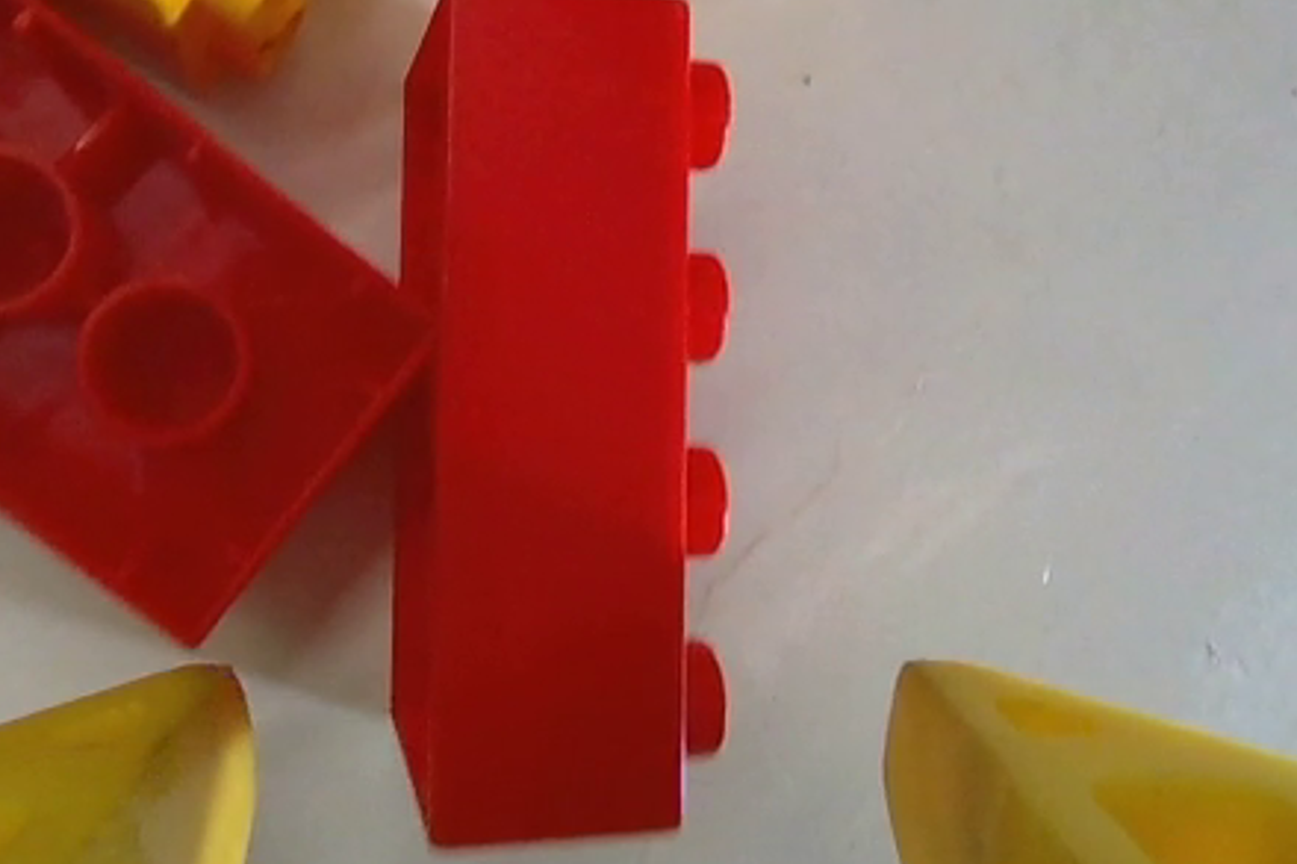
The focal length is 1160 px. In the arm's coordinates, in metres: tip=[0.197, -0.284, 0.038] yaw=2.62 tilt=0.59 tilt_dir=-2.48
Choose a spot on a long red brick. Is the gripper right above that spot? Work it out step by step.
Long red brick: pixel (546, 440)
Going straight down, the gripper lands at: (569, 724)
Error right in the image ≈ -0.004 m
Error up in the image ≈ 0.023 m
Image right, in the arm's axes = (cos(yaw), sin(yaw)) = (cos(2.62), sin(2.62)) = (-0.867, 0.498)
Image up, in the arm's axes = (-sin(yaw), cos(yaw)) = (-0.498, -0.867)
Move = error right × image right + error up × image up = -0.004 × (-0.867, 0.498) + 0.023 × (-0.498, -0.867) = (-0.008, -0.022) m
Goal = tip + move = (0.197, -0.284) + (-0.008, -0.022) = (0.189, -0.306) m
Distance to move = √((-0.008)² + (-0.022)²) = 0.023 m
Lined up (within 0.02 m)? 0.023 ≥ 0.02, so no
